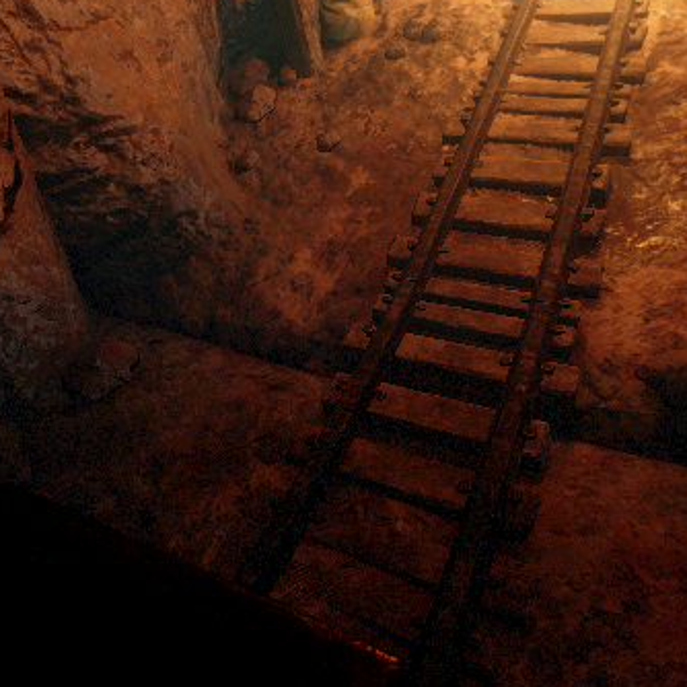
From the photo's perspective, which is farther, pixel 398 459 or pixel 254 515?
pixel 398 459

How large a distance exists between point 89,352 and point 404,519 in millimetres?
1932

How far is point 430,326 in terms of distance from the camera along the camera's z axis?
379 cm

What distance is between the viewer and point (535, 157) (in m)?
4.57

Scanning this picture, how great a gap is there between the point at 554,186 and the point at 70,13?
3095mm

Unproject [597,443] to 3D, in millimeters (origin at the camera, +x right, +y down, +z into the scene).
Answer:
(1228, 484, 3541)

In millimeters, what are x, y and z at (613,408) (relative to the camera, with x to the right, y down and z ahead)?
(1298, 307, 3510)

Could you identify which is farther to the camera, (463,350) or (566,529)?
(463,350)

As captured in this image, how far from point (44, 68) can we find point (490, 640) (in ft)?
11.4

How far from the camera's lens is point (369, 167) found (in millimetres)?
4875

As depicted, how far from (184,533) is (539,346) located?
1.92 metres

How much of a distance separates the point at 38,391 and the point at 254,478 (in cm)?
135

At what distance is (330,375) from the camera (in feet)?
13.2

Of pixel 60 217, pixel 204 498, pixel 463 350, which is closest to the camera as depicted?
pixel 204 498

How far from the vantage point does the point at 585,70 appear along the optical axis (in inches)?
195

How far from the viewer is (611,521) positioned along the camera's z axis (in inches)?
114

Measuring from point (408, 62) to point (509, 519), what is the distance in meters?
3.98

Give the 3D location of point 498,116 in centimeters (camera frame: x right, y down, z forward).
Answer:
(109, -165, 488)

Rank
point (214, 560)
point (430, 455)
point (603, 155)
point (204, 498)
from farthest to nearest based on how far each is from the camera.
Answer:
point (603, 155) → point (430, 455) → point (204, 498) → point (214, 560)

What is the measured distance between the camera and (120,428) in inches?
134

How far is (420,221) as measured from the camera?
4347 mm

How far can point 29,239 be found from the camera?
3462 millimetres
